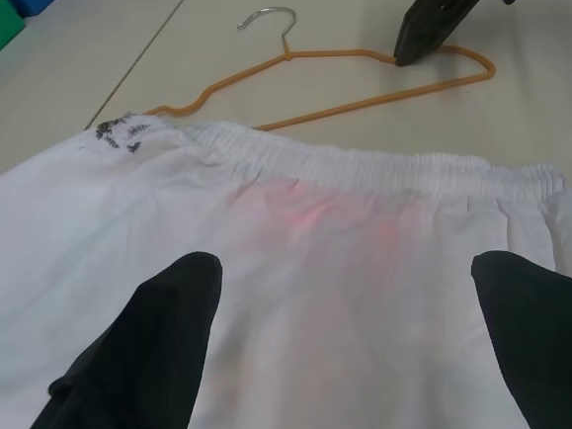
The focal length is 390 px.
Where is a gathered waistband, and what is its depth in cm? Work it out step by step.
Pixel: (255, 151)
Edges: (201, 144), (557, 191)
Size in the image = √((557 - 201)² + (191 - 144)²) = 359 px
Physical size ≈ 19.6 cm
Depth = focal length × physical size / size in the image = 390 × 19.6 / 359 = 21.3 cm
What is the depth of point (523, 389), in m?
0.079
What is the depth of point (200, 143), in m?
0.236
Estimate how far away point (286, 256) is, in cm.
18.5
